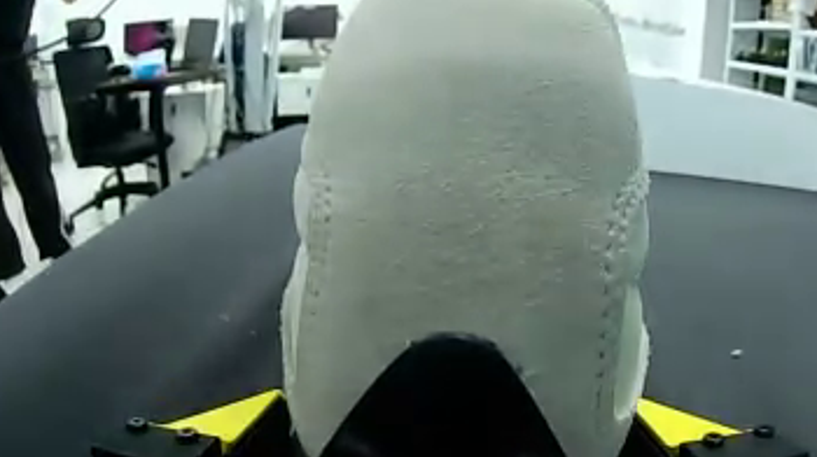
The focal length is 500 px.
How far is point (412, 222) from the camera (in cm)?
7.5
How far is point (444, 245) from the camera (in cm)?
7.5
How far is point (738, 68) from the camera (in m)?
4.305
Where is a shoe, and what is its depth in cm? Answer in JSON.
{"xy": [465, 194], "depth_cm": 7.5}
